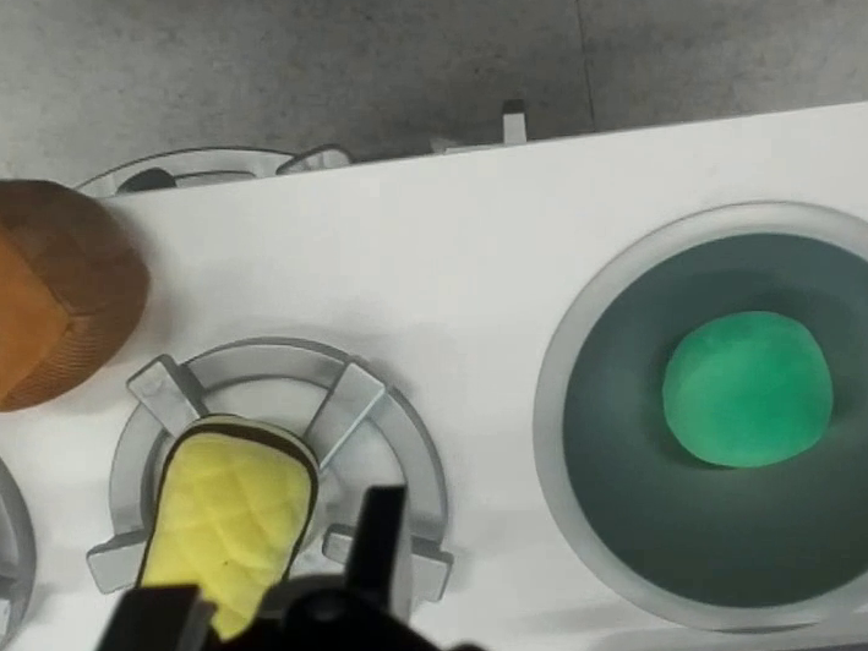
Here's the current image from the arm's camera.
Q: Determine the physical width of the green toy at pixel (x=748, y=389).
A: 6.5 cm.
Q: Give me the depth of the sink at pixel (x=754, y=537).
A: 36.0 cm.
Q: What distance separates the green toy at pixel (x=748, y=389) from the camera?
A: 34.7 cm.
